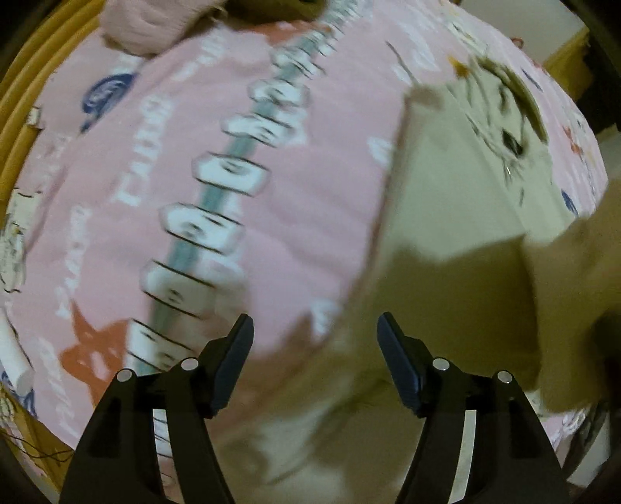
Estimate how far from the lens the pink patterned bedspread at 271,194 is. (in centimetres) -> 21.4 cm.
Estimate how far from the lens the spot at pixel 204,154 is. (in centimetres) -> 21.4 cm.
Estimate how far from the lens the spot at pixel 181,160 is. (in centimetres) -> 21.0 cm.
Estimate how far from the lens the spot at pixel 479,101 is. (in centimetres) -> 25.1 cm.
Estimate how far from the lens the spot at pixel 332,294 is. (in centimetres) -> 19.8 cm.
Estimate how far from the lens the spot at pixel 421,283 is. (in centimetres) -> 20.6 cm.
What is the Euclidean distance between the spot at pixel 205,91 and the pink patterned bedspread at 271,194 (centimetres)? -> 17.6 cm.
